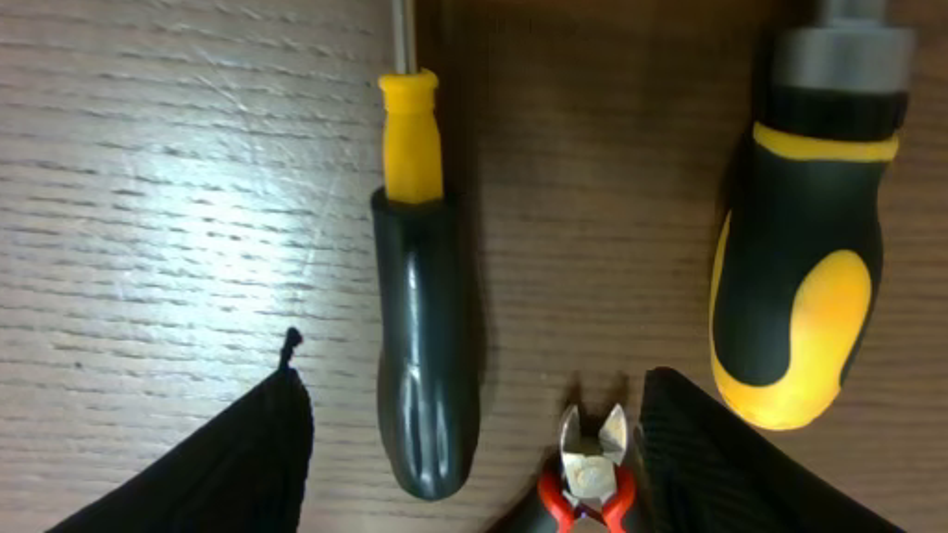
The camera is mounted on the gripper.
If a waterline drawn on the image rose steadily from its bottom edge, which of the yellow collar at (x=413, y=148) or the fat black-and-yellow screwdriver at (x=804, y=274) would it reach first?
Answer:
the fat black-and-yellow screwdriver
If the picture were reflected across its vertical centre line, is the yellow collar at (x=413, y=148) then to the right or left of the fat black-and-yellow screwdriver at (x=804, y=274)?
Answer:
right
In a y-up frame laid over the photo, is the y component of the offset vector from the fat black-and-yellow screwdriver at (x=804, y=274) toward the yellow collar at (x=413, y=148) positive or negative?
Answer:
positive
If objects are stored in an array ordered by image column, with index 0 at the left, which gets index 0: the yellow collar at (x=413, y=148) or the fat black-and-yellow screwdriver at (x=804, y=274)?
Answer:
the yellow collar
